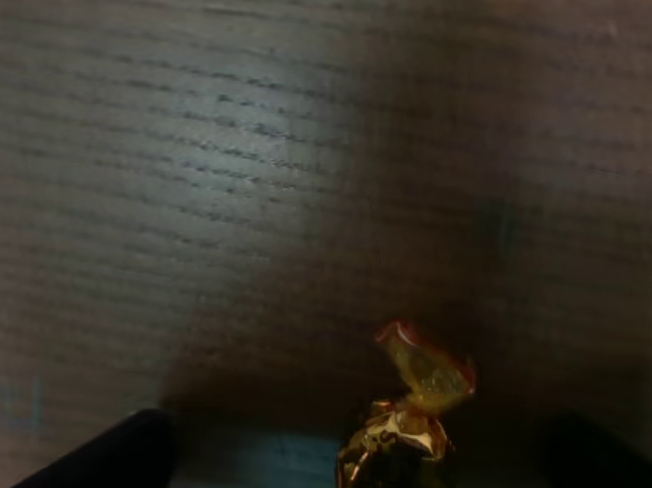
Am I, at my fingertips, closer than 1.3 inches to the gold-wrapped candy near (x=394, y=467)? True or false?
true
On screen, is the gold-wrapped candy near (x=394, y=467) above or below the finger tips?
below
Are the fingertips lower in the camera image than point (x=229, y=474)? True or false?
false
